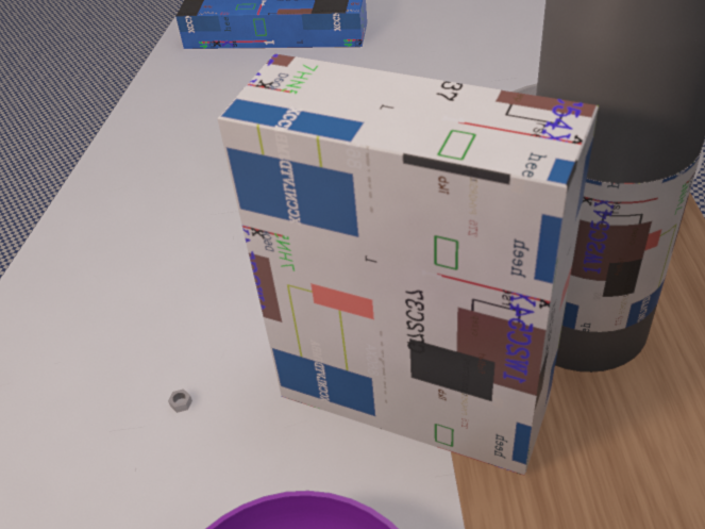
**Measure the nut at (178, 396) to the box at (410, 246), straight line.**
About 22.7 cm.

**How do the nut at (178, 396) and the box at (410, 246) compare, which is closer to the camera?**
The box.

**whether the point at (501, 396) is farther from the viewer than the point at (544, 214)
Answer yes or no.**
Yes.

